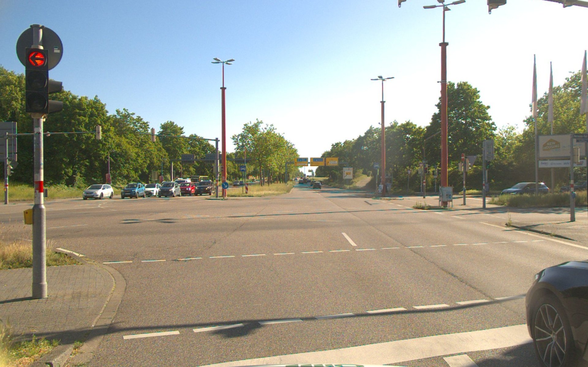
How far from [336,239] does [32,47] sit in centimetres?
896

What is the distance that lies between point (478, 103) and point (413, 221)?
50.8 metres

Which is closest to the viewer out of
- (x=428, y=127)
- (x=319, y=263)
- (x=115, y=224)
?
(x=319, y=263)

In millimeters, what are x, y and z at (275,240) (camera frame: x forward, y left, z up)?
(13121, 625, -1528)

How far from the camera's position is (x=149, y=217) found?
2104 cm

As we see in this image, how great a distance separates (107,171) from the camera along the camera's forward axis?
78.0 meters

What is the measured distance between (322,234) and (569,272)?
1097cm

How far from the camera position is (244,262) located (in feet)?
31.7

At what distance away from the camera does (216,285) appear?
7.64m

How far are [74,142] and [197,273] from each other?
59.5 m

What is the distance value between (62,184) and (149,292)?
65.6 meters

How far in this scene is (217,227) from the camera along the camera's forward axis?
17.0 meters

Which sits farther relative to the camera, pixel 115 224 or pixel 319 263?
pixel 115 224

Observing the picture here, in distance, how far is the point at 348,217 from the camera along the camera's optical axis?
2163 centimetres

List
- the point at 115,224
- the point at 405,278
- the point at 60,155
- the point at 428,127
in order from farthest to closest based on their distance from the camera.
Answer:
the point at 428,127 > the point at 60,155 > the point at 115,224 > the point at 405,278

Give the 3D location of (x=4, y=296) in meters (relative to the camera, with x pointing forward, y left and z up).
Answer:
(6.82, 4.06, -1.53)

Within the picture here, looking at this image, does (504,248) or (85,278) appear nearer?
(85,278)

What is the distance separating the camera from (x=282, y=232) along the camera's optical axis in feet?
49.5

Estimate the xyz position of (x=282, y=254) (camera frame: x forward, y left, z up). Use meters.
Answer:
(10.83, 0.35, -1.55)

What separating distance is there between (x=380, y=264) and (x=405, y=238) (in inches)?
180

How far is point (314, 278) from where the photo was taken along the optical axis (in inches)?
322

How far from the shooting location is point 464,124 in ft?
225

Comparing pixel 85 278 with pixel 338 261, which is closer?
pixel 85 278
